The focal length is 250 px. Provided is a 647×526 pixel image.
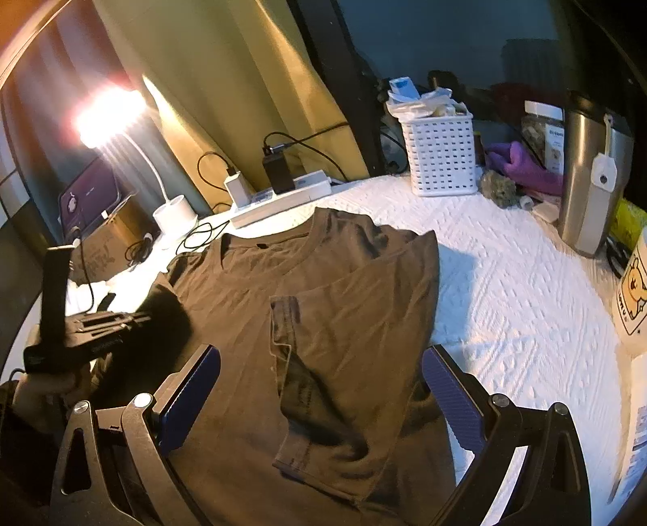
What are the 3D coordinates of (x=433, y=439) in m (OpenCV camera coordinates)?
(0.068, 0.099, 0.115)

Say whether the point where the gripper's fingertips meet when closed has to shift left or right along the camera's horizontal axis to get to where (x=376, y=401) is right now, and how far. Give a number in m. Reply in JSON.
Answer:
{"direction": "right", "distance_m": 0.036}

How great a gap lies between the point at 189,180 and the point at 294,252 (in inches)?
13.57

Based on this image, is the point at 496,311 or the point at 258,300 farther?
the point at 258,300

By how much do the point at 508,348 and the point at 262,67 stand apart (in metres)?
0.473

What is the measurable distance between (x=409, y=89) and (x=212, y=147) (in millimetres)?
337

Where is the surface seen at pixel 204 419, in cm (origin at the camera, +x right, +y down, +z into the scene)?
(-10.4, 12.8, 17.7)

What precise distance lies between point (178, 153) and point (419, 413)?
0.552 m

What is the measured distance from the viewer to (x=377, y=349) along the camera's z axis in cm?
17.8

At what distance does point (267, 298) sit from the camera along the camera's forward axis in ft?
0.871

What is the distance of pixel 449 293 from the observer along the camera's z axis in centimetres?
20.0

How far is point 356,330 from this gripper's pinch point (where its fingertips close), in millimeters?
76

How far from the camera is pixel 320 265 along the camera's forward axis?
276mm

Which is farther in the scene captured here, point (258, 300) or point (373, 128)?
point (373, 128)

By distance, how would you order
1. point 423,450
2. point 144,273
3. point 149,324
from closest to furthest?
point 423,450, point 149,324, point 144,273

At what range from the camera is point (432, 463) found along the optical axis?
0.344ft

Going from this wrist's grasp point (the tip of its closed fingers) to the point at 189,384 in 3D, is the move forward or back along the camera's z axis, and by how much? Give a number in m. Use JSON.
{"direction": "back", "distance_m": 0.053}

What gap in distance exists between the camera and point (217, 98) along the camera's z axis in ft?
1.052

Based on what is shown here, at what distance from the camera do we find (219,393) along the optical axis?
0.194 metres

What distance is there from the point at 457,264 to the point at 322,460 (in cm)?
20.7

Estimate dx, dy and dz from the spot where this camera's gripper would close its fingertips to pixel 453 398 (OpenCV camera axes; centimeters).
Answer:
(4.7, 0.9, -5.5)

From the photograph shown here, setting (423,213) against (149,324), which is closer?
(149,324)

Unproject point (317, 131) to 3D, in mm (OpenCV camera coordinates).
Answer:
(-6, -235, 358)

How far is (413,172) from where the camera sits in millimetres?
305

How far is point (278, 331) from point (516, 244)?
0.263 metres

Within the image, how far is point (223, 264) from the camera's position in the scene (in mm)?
343

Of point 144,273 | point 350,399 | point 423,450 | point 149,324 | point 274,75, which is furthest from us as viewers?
point 144,273
